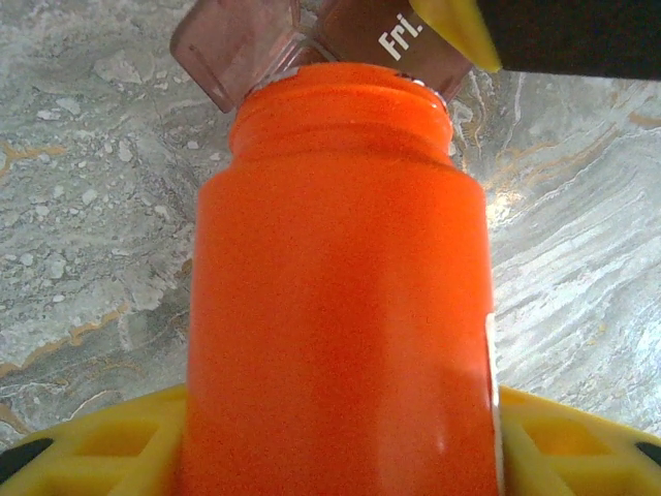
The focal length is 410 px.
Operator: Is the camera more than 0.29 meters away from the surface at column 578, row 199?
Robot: no
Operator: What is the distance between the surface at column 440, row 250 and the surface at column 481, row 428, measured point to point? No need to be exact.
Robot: About 0.03 meters apart.
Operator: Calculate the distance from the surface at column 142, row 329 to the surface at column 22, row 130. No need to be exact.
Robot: Somewhere around 0.06 meters.
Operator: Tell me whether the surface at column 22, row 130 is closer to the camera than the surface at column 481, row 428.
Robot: no
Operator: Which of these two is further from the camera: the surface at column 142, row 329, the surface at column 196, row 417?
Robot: The surface at column 142, row 329 lies farther out.
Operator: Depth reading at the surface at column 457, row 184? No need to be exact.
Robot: Close to 0.07 meters.
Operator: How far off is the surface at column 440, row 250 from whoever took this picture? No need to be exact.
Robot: I'd estimate 0.06 meters.
